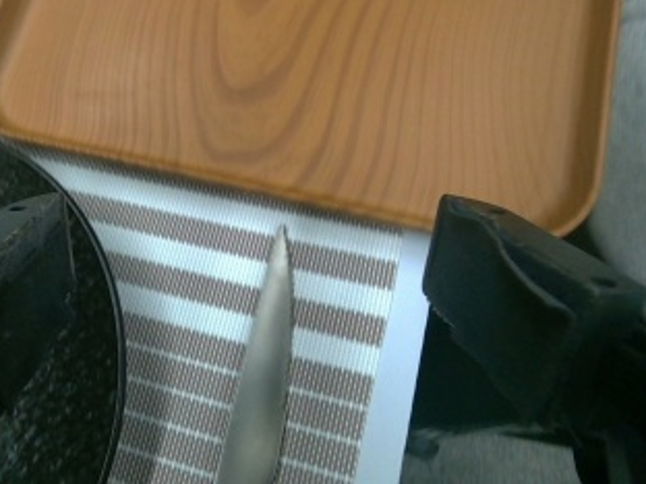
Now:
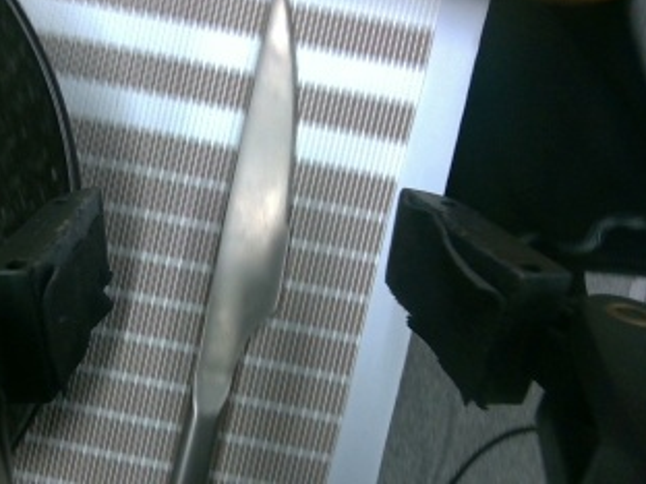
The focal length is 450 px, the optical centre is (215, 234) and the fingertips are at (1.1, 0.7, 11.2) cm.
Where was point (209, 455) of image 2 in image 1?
out of view
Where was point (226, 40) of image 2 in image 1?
[242, 263]
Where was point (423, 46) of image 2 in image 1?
[389, 275]
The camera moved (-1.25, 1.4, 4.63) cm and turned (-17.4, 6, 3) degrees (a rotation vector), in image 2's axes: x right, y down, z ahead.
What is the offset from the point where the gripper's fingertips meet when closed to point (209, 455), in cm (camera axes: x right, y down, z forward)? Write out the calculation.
Match in image 1: out of view, so can't triangulate
Depth by eye ≈ 14.0 cm
Right of the camera = (x − centre x) × depth ÷ focal length = (209 − 215) × 14.0 ÷ 450 = -0.2 cm
Down from the camera = (y − centre y) × depth ÷ focal length = (455 − 234) × 14.0 ÷ 450 = 6.9 cm
Offset = (right, down, depth) − fingertips = (-0.2, 6.9, 14.0) − (1.1, 0.7, 11.2) = (-1.3, 6.2, 2.8) cm
Is that point where the fingertips would close? no
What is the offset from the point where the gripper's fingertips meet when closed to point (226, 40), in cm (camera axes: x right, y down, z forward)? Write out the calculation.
Match in image 1: (242, 263)
Lens distortion: small
Without the rotation = (242, 263) rotated by (17.4, -6, -3) degrees = (192, 124)
Shift in y = 124 − 40 = 84 px
Pixels from centre = 124 − 234 = -110 px
Depth = (focal length × move down − pixels from centre × move ahead) ÷ shift = (450 × 1.4 − (-110) × 4.63) ÷ 84 = (630 − (-509.3)) ÷ 84 = 1139.3 ÷ 84 = 13.6 cm
Right of the camera = (x − centre x) × depth ÷ focal length = (226 − 215) × 13.6 ÷ 450 = 0.3 cm
Down from the camera = (y − centre y) × depth ÷ focal length = (40 − 234) × 13.6 ÷ 450 = -5.9 cm
Offset = (right, down, depth) − fingertips = (0.3, -5.9, 13.6) − (1.1, 0.7, 11.2) = (-0.8, -6.6, 2.4) cm
Is that point where the fingertips would close? no
